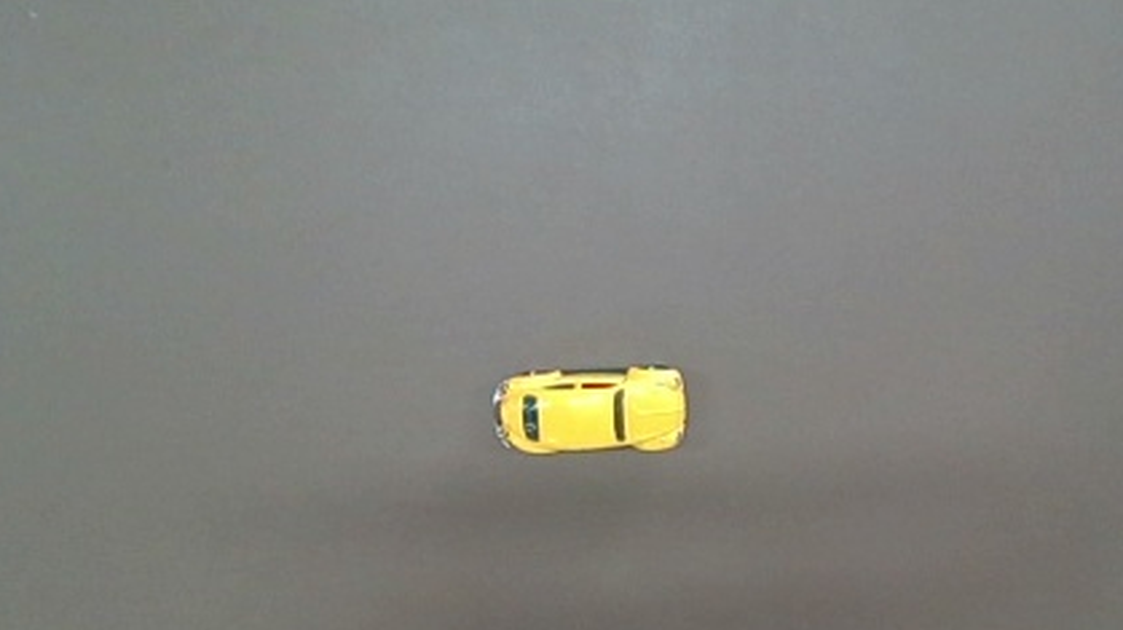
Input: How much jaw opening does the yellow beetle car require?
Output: Roughly 45 millimeters.
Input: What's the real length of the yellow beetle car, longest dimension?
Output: Roughly 109 millimeters.
